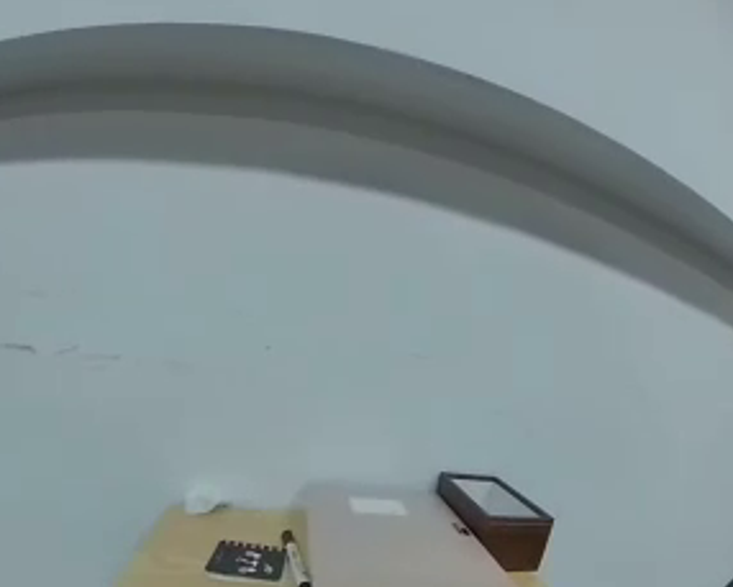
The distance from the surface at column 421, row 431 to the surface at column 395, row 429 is 50 millimeters.
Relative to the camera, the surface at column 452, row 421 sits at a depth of 688 millimeters.
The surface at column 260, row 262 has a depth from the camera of 661 millimeters.
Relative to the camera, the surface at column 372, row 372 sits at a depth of 671 millimeters.
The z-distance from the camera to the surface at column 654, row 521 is 767 millimeters.
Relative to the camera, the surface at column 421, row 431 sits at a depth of 674 millimeters.
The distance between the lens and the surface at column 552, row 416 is 731 millimeters.
